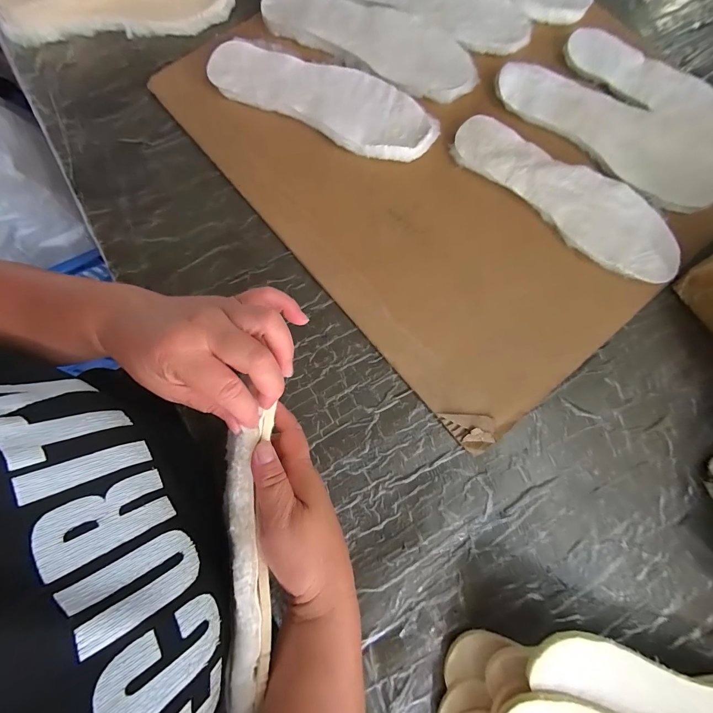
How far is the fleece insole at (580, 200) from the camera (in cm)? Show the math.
Opposite edges: (459, 126), (680, 267)
True size ≈ 29.7 cm
Size in pixels = √((680 - 459)² + (267 - 126)²) = 262 px
Focal length ≈ 340 px
Depth = focal length · true size / size in pixels = 340 · 29.7 / 262 = 38.5 cm
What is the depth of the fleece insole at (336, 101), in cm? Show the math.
Opposite edges: (214, 49), (432, 145)
True size ≈ 29.0 cm
Size in pixels = √((432 - 214)² + (145 - 49)²) = 238 px
Depth = focal length · true size / size in pixels = 340 · 29.0 / 238 = 41.4 cm
